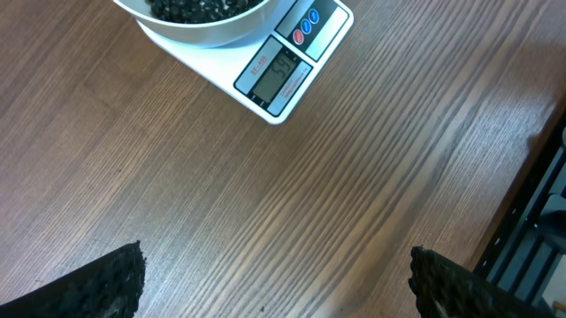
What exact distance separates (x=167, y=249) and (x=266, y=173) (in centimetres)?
12.4

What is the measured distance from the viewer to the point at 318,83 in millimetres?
309

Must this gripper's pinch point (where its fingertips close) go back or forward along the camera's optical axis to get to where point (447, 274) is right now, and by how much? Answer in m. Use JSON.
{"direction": "back", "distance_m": 0.017}

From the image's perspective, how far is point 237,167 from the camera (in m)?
0.29

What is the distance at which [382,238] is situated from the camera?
0.983 ft

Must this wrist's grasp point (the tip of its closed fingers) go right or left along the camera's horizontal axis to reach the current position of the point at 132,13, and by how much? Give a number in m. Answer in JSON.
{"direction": "left", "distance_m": 0.103}

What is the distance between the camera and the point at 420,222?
0.30 metres

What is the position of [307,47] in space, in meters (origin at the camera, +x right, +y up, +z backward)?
(0.024, 0.116, -0.294)

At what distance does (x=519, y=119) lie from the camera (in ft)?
1.06

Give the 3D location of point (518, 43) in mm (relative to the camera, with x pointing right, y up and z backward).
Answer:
(273, 136, -331)

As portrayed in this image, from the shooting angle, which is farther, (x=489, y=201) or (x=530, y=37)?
(x=530, y=37)

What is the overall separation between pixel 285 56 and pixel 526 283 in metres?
0.34

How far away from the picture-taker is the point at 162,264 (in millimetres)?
282

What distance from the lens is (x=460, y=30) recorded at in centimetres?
32.7

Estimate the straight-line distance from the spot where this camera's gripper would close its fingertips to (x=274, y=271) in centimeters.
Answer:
20.9

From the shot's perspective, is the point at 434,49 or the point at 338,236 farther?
the point at 434,49

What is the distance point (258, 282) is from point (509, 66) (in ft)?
1.21

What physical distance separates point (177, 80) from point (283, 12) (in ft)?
0.43

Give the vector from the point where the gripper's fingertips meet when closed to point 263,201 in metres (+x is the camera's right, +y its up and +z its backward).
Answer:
(-0.021, -0.009, -0.199)

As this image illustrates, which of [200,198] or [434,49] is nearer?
[200,198]

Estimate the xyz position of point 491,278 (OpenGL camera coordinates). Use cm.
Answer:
(21.4, -12.3, -29.4)

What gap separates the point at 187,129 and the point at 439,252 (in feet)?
0.97

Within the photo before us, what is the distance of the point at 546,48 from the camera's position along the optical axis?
0.33 meters

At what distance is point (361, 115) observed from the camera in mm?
310

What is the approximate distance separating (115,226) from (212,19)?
21.9 centimetres
